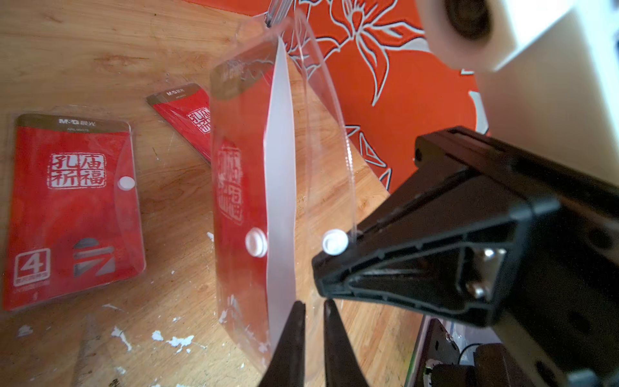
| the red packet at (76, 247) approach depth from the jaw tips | 74 mm |
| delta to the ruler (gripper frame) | left 160 mm, down 97 mm, forward 22 mm |
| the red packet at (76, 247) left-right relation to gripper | left |
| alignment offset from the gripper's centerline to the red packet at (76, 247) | left 193 mm, down 32 mm |
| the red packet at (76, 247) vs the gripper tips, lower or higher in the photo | higher |
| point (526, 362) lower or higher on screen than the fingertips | lower |
